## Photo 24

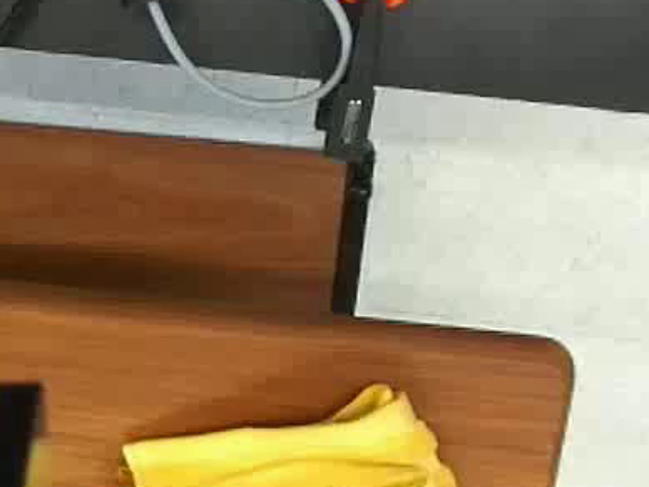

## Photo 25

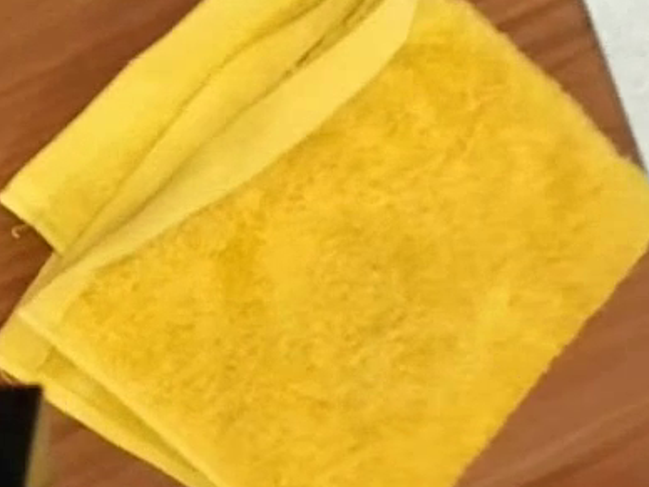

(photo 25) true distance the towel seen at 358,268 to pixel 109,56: 10.8 centimeters
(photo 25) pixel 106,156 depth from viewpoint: 38.8 centimeters
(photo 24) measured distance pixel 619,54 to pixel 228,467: 25.5 centimeters
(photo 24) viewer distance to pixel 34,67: 120.8 centimeters
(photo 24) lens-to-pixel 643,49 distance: 55.5 centimeters
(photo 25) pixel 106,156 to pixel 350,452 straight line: 13.4 centimeters
